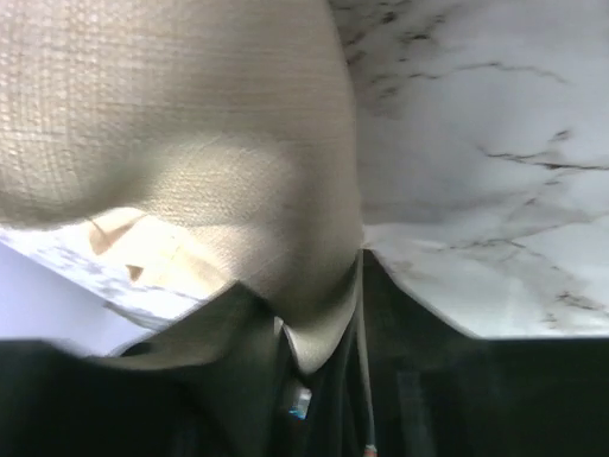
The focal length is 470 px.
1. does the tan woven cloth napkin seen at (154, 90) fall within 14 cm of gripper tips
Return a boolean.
true
